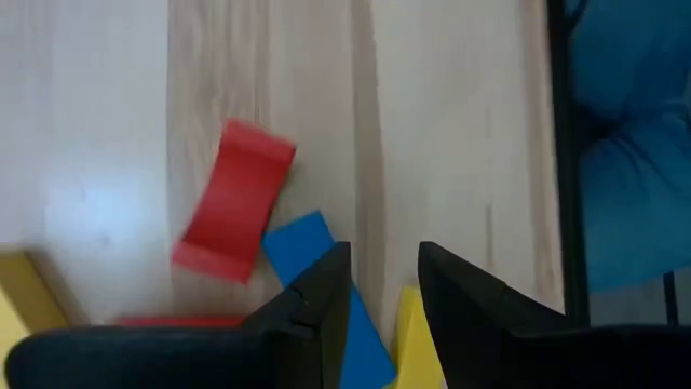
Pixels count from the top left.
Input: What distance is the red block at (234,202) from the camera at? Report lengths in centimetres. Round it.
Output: 16 cm
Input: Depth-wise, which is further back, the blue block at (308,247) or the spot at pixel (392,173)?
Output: The spot at pixel (392,173)
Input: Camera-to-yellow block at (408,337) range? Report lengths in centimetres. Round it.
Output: 18 cm
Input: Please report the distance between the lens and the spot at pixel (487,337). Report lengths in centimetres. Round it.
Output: 6 cm
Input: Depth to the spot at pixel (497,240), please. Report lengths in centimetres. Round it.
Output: 22 cm
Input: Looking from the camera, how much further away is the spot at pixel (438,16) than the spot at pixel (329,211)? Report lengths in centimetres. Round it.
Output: 3 cm
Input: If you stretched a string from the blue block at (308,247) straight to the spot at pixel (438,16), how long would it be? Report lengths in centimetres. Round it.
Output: 16 cm
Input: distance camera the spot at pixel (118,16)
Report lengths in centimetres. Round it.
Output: 15 cm
